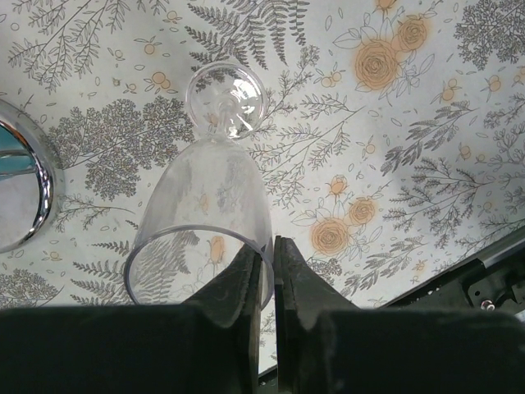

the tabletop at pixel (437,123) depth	33.6 centimetres.
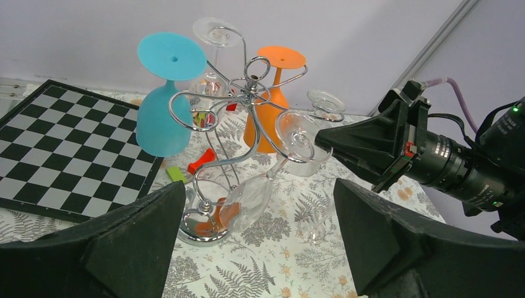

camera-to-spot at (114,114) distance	61.4 centimetres.
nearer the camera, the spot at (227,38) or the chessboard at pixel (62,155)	The spot at (227,38).
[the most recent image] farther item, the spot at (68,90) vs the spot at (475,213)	The spot at (68,90).
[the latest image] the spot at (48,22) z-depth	55.7 centimetres.
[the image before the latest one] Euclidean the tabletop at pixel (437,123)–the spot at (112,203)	32.4 centimetres.
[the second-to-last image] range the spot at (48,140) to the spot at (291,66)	22.8 centimetres.
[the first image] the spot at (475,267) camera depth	38.3 centimetres.
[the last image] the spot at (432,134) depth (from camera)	28.3 centimetres.
